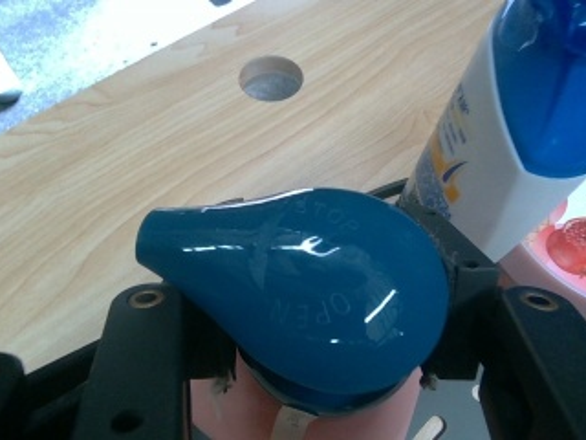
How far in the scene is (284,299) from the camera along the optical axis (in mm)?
69

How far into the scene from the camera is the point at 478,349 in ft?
0.27

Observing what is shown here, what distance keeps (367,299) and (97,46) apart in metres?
1.44

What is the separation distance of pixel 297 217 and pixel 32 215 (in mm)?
242

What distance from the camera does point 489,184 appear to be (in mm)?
124

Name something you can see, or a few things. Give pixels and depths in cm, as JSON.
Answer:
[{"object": "pink bottle", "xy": [297, 417], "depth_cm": 8.3}]

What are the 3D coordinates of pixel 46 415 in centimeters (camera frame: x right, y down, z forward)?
(-3.9, 3.1, 6.2)

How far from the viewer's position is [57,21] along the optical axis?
1.29 metres

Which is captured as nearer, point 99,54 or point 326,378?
point 326,378

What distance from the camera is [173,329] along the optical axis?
0.218 ft

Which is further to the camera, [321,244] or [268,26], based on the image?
[268,26]

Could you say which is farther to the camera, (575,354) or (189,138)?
(189,138)

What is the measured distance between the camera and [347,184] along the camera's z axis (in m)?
0.27

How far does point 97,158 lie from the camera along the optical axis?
270mm

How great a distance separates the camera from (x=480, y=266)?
7.8 centimetres

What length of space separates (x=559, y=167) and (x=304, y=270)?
0.272ft

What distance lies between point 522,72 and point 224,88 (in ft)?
0.78

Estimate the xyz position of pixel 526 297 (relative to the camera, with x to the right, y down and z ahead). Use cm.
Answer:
(4.3, 1.4, 7.3)
